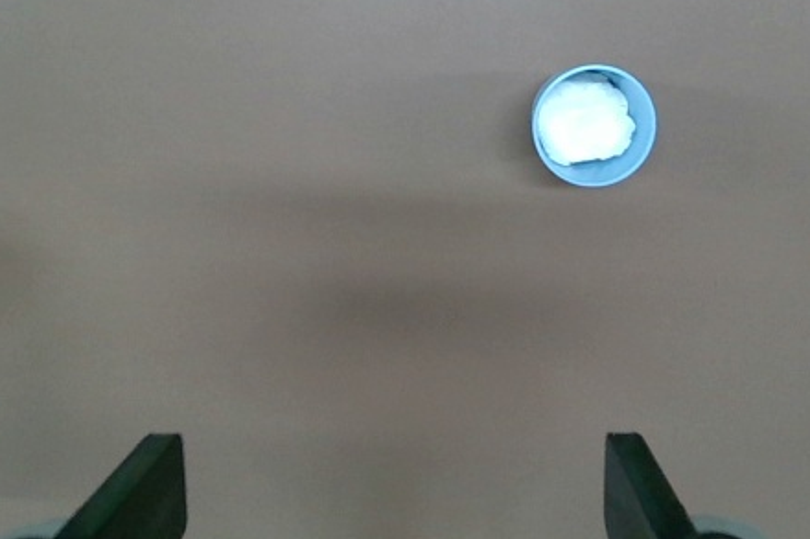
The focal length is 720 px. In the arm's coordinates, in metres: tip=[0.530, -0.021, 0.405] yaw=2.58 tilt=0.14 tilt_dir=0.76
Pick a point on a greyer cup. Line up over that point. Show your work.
Greyer cup: pixel (593, 126)
Where the gripper would land: (446, 142)
Gap right in the picture ≈ 0.112 m
Gap up in the picture ≈ 0.016 m
Picture right, in the arm's axes = (cos(yaw), sin(yaw)) = (cos(2.58), sin(2.58)) = (-0.846, 0.533)
Picture up, in the arm's axes = (-sin(yaw), cos(yaw)) = (-0.533, -0.846)
Move = gap right × picture right + gap up × picture up = 0.112 × (-0.846, 0.533) + 0.016 × (-0.533, -0.846) = (-0.103, 0.046) m
Target = tip + move = (0.530, -0.021) + (-0.103, 0.046) = (0.427, 0.025) m
Distance to move = √((-0.103)² + 0.046²) = 0.113 m
Lined up to begin with (within 0.02 m)? 0.113 ≥ 0.02, so no
